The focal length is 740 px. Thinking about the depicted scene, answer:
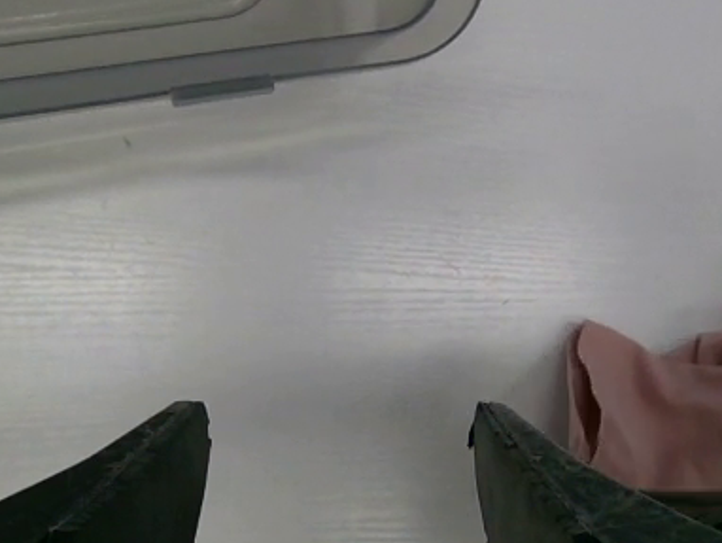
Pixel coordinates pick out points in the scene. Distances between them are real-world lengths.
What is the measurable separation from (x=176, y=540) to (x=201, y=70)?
6.84 inches

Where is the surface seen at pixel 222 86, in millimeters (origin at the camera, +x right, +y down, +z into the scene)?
(-46, -61, 250)

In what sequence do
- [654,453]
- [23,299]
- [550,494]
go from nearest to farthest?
[550,494]
[23,299]
[654,453]

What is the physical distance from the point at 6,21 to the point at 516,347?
10.74 inches

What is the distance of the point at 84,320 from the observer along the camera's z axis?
0.320 meters

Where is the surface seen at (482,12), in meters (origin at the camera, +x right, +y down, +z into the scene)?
(0.060, -0.127, 0.376)

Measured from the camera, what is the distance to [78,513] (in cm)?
8.7

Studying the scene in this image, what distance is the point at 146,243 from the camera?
329 mm

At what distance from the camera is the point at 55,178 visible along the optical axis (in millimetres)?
323

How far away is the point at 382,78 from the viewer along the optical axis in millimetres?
361

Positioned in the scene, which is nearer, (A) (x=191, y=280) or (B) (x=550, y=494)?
(B) (x=550, y=494)

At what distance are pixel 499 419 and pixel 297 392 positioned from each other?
21.9 cm

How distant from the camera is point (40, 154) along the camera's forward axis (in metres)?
0.323

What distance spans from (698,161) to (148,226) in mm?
285

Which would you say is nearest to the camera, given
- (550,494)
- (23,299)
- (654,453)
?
(550,494)

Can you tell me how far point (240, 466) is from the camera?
329 mm

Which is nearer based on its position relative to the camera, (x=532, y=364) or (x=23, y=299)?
(x=23, y=299)

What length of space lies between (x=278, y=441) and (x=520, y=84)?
0.695 feet

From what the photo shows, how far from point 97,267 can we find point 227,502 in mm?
119

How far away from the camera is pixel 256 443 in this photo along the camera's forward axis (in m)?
0.332

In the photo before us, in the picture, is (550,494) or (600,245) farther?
(600,245)

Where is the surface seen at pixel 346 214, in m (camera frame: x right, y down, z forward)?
(-0.007, -0.026, 0.351)

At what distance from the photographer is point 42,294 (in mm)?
317
